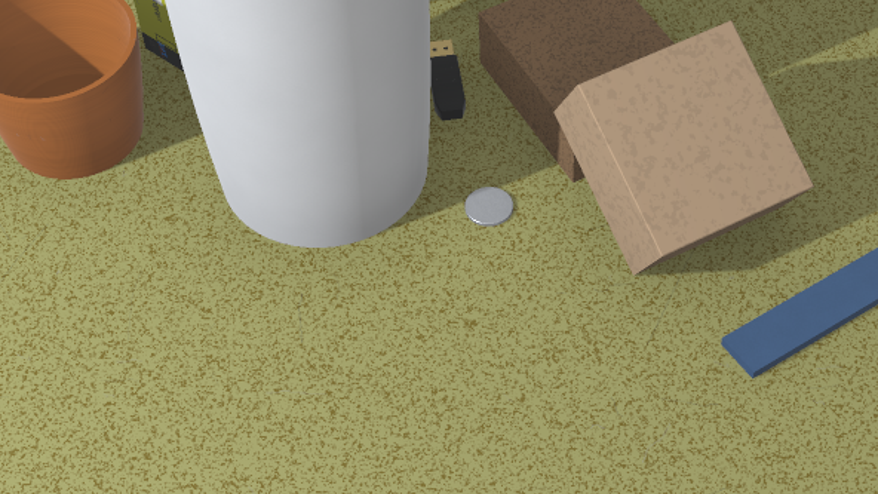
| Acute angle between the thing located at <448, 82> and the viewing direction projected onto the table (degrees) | 4 degrees |
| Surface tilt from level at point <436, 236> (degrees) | 0 degrees |
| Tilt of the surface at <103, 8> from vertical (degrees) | 5 degrees |
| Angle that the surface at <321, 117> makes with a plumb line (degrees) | 2 degrees |
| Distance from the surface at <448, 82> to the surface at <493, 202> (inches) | 2.7 inches |
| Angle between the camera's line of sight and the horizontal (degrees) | 51 degrees |
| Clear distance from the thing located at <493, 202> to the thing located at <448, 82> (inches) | 1.7 inches |
